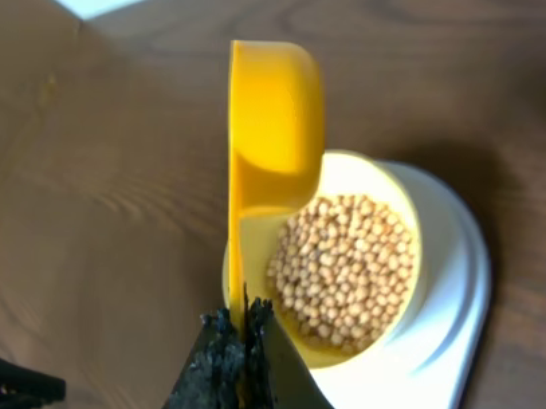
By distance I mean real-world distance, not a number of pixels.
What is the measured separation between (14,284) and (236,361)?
2.207 ft

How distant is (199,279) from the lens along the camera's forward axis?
39.8cm

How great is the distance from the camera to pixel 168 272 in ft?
1.396

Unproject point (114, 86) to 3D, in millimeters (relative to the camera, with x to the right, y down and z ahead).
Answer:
(-248, -185, 654)

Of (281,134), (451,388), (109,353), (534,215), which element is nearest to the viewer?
(281,134)

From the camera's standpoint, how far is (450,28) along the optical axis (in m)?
0.336

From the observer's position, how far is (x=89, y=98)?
0.696 meters

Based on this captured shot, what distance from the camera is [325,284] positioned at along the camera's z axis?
0.262 metres

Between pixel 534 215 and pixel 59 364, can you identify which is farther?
pixel 59 364

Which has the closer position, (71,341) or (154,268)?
(154,268)

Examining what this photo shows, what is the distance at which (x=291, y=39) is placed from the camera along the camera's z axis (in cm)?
43.9

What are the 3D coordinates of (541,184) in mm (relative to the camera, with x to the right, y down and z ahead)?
(152, -12, 263)

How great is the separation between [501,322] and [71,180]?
581 millimetres

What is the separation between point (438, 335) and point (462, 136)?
13.7 cm

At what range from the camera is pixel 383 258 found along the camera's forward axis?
9.87 inches

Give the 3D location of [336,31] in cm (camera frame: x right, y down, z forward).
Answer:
(5.7, -16.1, 40.7)

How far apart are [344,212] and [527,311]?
109mm

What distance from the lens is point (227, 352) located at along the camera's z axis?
0.263 ft

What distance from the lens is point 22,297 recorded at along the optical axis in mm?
594

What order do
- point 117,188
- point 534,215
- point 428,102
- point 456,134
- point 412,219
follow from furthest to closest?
point 117,188 > point 428,102 > point 456,134 > point 534,215 > point 412,219

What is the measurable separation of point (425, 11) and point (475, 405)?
0.283 meters

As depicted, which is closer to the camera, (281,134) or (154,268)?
(281,134)

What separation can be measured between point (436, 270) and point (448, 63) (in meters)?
0.166
